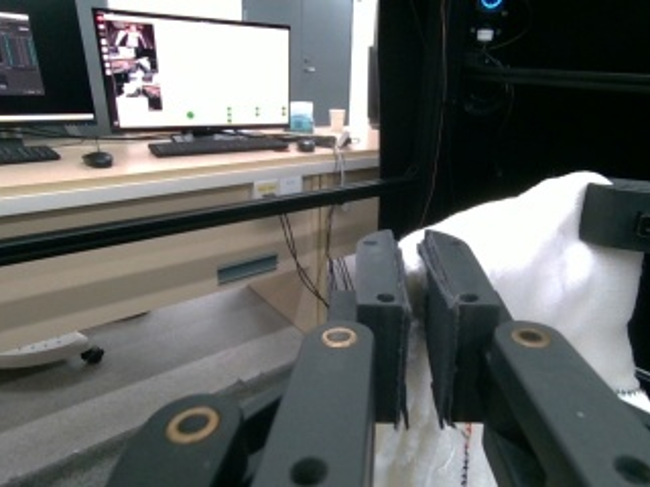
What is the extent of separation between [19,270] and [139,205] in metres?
0.312

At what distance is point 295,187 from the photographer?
4.729 feet

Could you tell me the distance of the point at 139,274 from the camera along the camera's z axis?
1297 mm

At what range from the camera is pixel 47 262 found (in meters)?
1.161

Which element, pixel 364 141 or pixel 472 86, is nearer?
pixel 472 86

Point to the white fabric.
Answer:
(531, 252)

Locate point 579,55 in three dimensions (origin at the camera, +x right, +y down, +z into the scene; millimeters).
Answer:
(629, -464, 1030)

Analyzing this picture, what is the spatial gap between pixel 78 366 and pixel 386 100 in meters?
1.377

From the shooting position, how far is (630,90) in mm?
895

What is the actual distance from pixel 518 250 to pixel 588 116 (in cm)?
113.2

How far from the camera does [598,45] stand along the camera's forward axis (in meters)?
0.989

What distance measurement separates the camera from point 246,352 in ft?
5.491

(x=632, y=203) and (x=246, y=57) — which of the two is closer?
(x=632, y=203)

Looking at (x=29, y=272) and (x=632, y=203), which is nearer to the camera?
(x=632, y=203)

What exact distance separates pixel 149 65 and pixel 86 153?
336mm

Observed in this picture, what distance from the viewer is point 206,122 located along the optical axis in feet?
5.147

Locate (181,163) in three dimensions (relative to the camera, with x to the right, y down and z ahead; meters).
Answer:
(-0.407, -0.231, 1.307)

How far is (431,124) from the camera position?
1.256 m
